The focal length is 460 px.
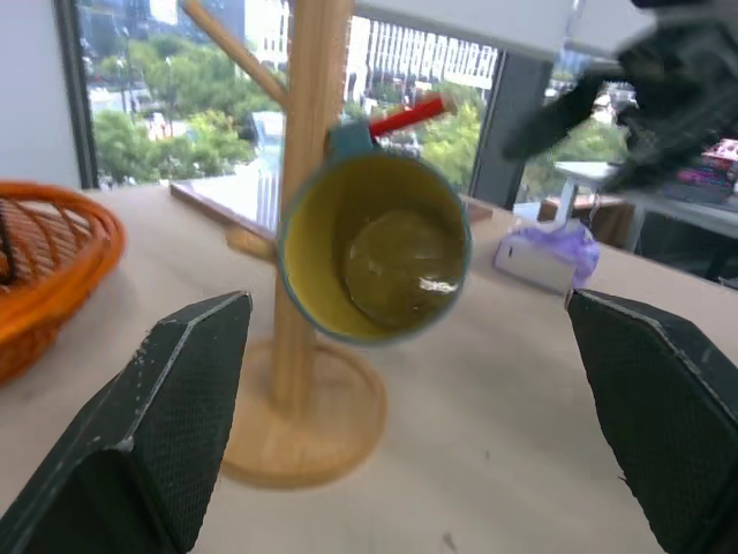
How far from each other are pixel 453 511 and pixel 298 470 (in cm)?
8.3

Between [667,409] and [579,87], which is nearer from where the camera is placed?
[667,409]

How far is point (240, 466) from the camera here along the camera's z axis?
0.760ft

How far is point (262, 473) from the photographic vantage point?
0.232m

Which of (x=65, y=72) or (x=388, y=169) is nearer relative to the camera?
(x=388, y=169)

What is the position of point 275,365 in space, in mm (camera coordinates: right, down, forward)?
(-53, 49, 257)

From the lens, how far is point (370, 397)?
0.291 m

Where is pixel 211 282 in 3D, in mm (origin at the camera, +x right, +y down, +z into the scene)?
(-141, 2, 407)

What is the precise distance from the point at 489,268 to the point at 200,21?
414 millimetres

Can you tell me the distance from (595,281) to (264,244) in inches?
18.09

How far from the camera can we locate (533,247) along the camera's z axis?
0.484 metres

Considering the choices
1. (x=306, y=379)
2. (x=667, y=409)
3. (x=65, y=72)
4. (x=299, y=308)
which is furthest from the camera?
(x=65, y=72)

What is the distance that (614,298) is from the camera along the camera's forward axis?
0.302 feet

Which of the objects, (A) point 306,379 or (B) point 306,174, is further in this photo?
(A) point 306,379

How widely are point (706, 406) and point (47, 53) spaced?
0.839m

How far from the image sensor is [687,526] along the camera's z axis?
0.064 m

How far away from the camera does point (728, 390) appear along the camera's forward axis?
0.199 ft

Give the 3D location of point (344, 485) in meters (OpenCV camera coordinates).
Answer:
(-0.013, 0.109, 0.240)

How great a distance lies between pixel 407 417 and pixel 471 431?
0.041m

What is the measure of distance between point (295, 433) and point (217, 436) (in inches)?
7.28

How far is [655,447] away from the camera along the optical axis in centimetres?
7.1

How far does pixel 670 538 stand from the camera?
67mm

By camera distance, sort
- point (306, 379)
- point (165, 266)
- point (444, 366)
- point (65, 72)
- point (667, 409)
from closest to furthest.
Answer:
point (667, 409)
point (306, 379)
point (444, 366)
point (165, 266)
point (65, 72)
